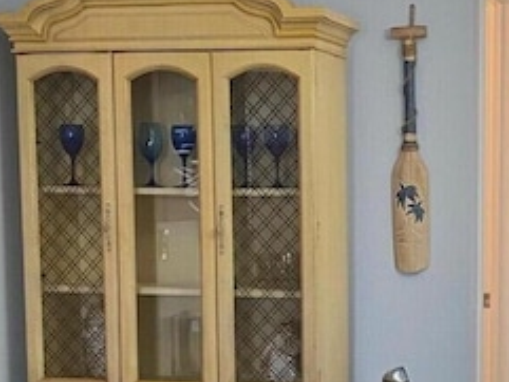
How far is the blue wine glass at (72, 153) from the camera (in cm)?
423.8
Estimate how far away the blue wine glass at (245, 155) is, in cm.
421.5
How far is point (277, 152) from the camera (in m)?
4.19
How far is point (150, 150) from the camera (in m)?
4.24
